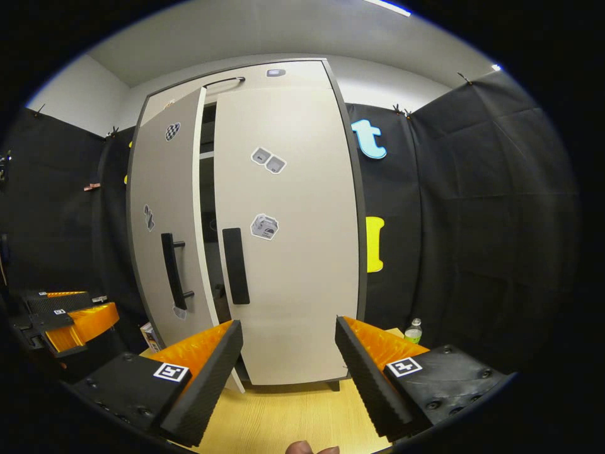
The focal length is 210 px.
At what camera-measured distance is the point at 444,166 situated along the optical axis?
81.5 centimetres

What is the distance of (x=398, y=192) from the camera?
1.016 metres

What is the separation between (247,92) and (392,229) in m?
0.969

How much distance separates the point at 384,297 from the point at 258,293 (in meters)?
0.920

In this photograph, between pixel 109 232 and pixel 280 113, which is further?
pixel 109 232

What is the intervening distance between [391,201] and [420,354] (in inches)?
41.77

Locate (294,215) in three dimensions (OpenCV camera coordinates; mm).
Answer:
(-14, -22, 354)

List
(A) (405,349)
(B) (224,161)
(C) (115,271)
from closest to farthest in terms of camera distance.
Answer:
(A) (405,349) < (B) (224,161) < (C) (115,271)

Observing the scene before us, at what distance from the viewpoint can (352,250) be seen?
36.6 centimetres

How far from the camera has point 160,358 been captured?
63mm

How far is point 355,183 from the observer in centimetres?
36.0

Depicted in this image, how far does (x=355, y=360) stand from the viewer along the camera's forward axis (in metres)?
0.085

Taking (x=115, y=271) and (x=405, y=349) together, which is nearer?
(x=405, y=349)

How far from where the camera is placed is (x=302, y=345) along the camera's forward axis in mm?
370

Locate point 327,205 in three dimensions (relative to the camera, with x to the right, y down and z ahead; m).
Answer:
(0.045, -0.043, 0.359)

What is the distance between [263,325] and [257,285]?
0.101 metres

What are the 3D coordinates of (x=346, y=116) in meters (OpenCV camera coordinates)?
(0.098, -0.260, 0.357)

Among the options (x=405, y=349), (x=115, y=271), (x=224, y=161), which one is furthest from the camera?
(x=115, y=271)

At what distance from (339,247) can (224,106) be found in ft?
1.349

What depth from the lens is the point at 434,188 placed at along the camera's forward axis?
3.005 feet

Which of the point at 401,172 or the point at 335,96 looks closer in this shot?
the point at 335,96

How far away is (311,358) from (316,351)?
2.8cm

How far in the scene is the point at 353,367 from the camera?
8.6 centimetres
